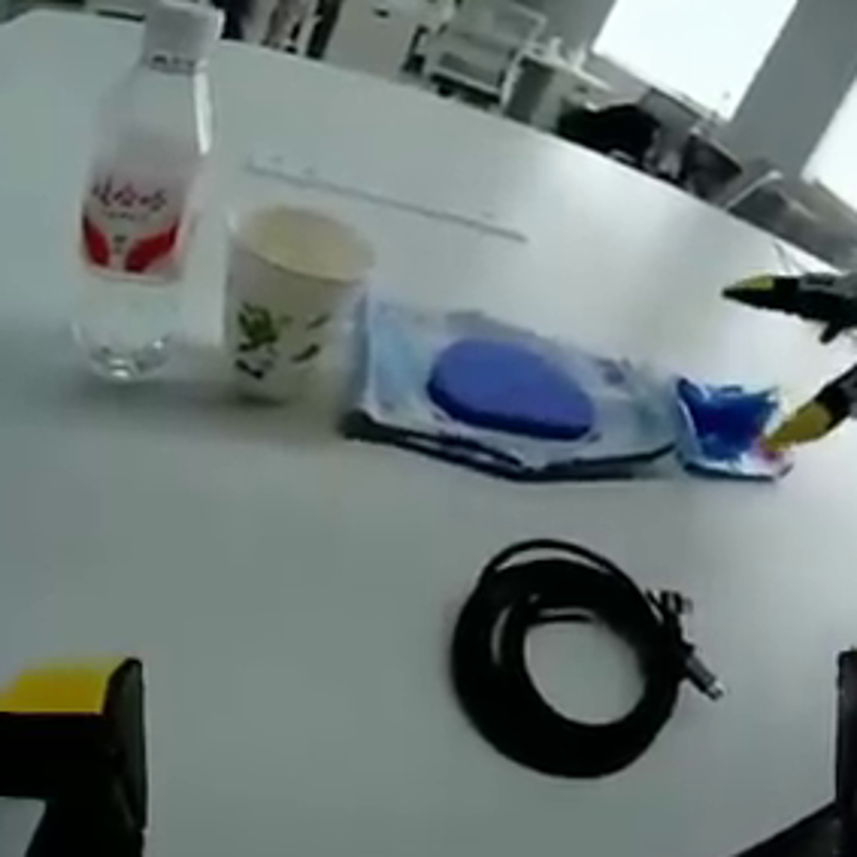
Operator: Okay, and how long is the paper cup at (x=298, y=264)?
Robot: 9.7 cm.
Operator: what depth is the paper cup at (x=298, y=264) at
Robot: 27.4 cm.
